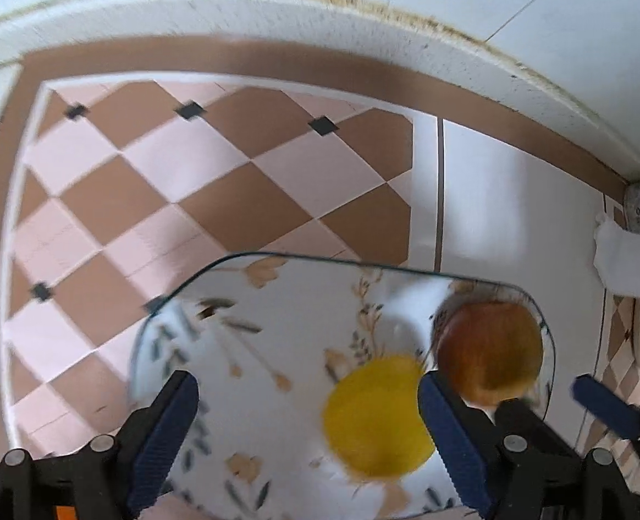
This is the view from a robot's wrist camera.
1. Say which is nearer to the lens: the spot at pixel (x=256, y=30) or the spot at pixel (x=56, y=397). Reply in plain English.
Between the spot at pixel (x=256, y=30) and the spot at pixel (x=56, y=397), the lens is nearest to the spot at pixel (x=56, y=397).
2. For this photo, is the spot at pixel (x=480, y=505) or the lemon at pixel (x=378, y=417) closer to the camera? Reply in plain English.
Looking at the spot at pixel (x=480, y=505) and the lemon at pixel (x=378, y=417), what sits nearer the lens is the spot at pixel (x=480, y=505).
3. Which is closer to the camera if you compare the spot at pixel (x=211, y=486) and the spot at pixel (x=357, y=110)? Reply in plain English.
Depth-wise, of the spot at pixel (x=211, y=486) and the spot at pixel (x=357, y=110), the nearer is the spot at pixel (x=211, y=486).
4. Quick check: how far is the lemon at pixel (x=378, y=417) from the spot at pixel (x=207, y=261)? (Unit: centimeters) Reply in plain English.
Between the lemon at pixel (x=378, y=417) and the spot at pixel (x=207, y=261), the distance is 12.2 cm.
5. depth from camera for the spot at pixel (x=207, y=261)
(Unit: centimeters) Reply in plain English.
As far as I can tell, the spot at pixel (x=207, y=261) is 18.1 cm from the camera.
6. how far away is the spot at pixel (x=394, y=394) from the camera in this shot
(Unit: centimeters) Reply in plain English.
Seen from the camera, the spot at pixel (x=394, y=394) lies at a depth of 14.0 cm.
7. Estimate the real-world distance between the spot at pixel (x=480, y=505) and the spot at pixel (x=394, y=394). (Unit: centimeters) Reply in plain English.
The real-world distance between the spot at pixel (x=480, y=505) and the spot at pixel (x=394, y=394) is approximately 8.3 cm.
